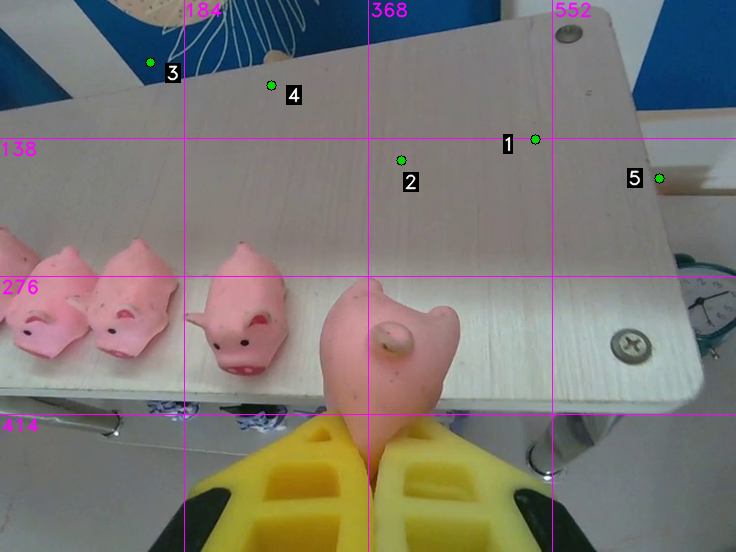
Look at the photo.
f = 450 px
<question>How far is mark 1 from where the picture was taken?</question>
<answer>0.197 m</answer>
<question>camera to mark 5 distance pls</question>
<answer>0.531 m</answer>
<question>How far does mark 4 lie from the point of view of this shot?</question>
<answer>0.260 m</answer>
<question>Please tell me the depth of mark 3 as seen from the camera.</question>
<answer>0.512 m</answer>
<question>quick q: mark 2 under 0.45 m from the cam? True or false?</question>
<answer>True</answer>
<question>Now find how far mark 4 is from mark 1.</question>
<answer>0.152 m</answer>
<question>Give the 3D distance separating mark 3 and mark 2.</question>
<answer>0.444 m</answer>
